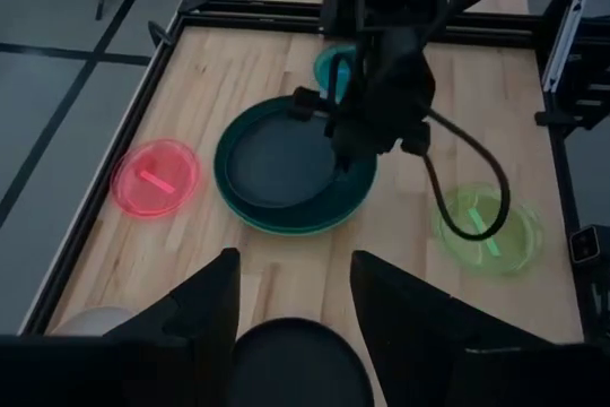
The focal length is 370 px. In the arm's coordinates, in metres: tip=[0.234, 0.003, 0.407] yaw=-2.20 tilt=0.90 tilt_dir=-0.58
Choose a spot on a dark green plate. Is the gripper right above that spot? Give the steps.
Dark green plate: pixel (306, 218)
Where the gripper would land: (296, 393)
Offset right in the picture ≈ 0.023 m
Offset up in the picture ≈ 0.220 m
Picture right, in the arm's axes = (cos(yaw), sin(yaw)) = (cos(-2.20), sin(-2.20)) = (-0.589, -0.808)
Picture up, in the arm's axes = (-sin(yaw), cos(yaw)) = (0.808, -0.589)
Move = offset right · picture right + offset up · picture up = 0.023 · (-0.589, -0.808) + 0.220 · (0.808, -0.589) = (0.164, -0.148) m
Goal = tip + move = (0.234, 0.003) + (0.164, -0.148) = (0.398, -0.145) m
Distance to move = √(0.164² + (-0.148)²) = 0.221 m
Lined up (within 0.02 m)? 0.221 ≥ 0.02, so no
